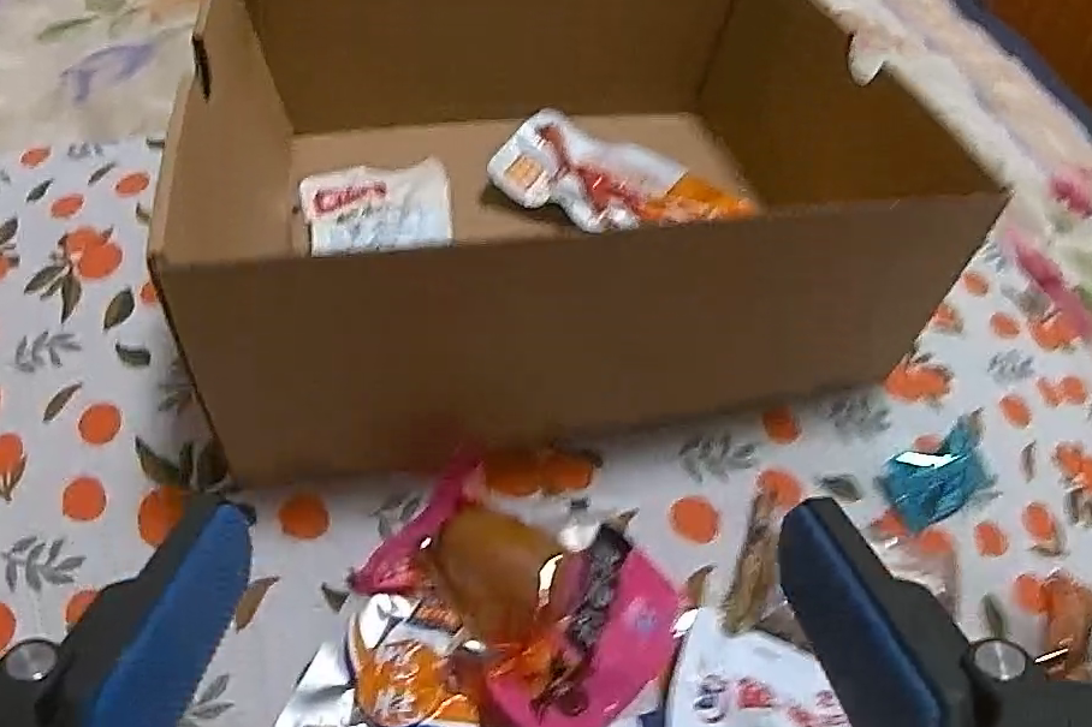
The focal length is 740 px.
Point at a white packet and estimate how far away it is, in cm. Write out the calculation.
Position in the image: (381, 215)
Edge pixels: (301, 214), (450, 202)
Span in the image = sqrt((450 - 301)^2 + (214 - 202)^2) = 149 px
True span: about 7.8 cm
Distance from the camera = focal length * true span / span in the image = 740 * 7.8 / 149 = 38.7 cm
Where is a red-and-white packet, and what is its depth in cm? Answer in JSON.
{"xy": [610, 182], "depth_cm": 38.6}
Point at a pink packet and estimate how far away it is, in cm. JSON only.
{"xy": [610, 650], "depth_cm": 22.1}
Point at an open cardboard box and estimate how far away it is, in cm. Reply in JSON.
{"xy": [586, 338], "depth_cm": 23.7}
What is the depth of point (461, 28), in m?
0.392
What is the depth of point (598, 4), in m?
0.401
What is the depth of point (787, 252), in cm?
22.9
